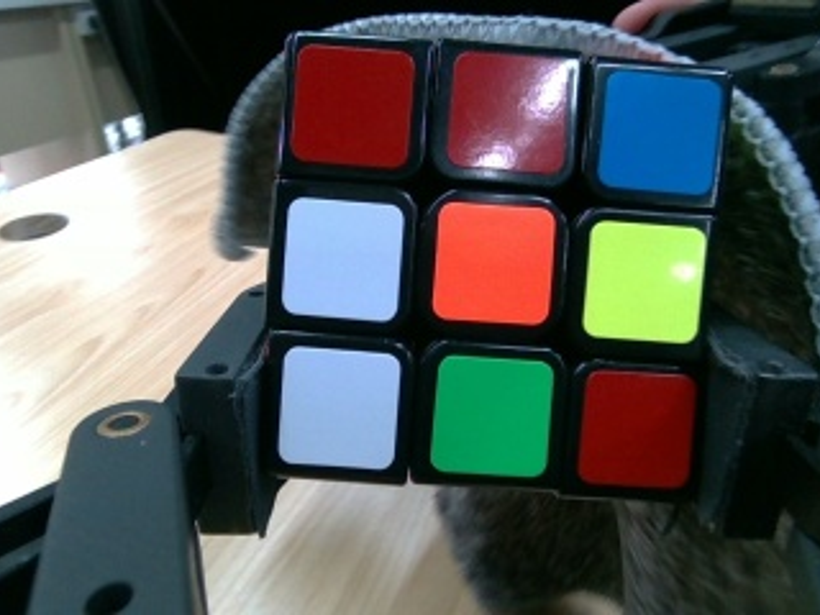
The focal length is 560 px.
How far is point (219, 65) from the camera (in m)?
1.342
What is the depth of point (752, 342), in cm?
7.9
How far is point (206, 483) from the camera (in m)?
0.076
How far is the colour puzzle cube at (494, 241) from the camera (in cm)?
7.8
